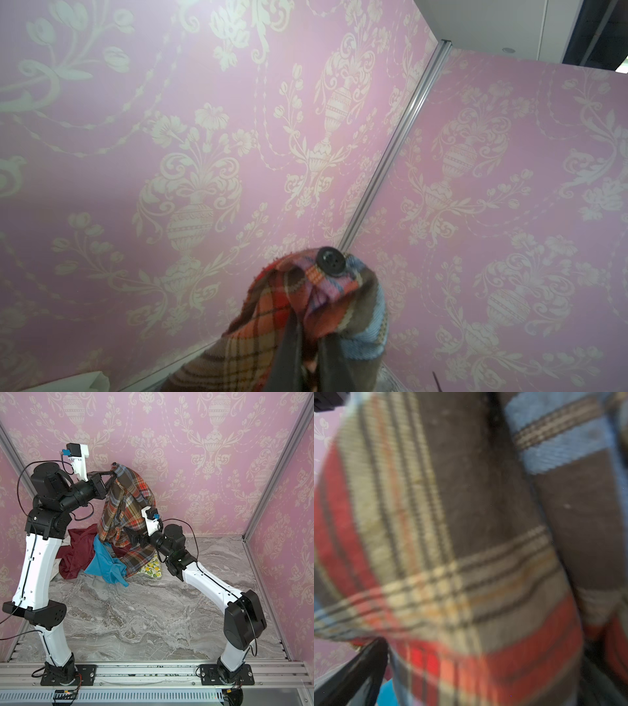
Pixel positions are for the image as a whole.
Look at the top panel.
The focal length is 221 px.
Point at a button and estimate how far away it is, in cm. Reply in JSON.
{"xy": [331, 260], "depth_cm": 8.7}
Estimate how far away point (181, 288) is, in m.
0.465
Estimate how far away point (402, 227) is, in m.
0.768
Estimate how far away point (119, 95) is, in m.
0.266
